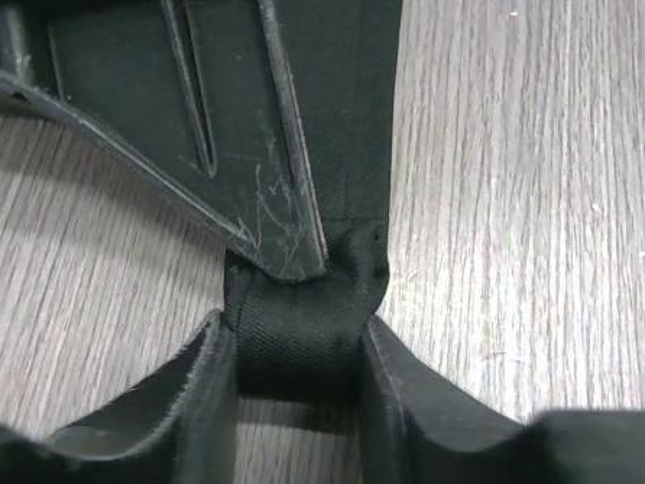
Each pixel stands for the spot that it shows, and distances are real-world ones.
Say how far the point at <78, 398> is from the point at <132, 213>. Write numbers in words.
Fifty-five millimetres

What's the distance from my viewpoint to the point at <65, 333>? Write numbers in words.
One hundred fifty-four millimetres

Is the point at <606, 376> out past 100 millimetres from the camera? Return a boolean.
True

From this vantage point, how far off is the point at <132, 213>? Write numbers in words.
One hundred sixty-nine millimetres

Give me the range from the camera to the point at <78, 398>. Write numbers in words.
One hundred forty-seven millimetres

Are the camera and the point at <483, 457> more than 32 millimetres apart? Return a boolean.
True

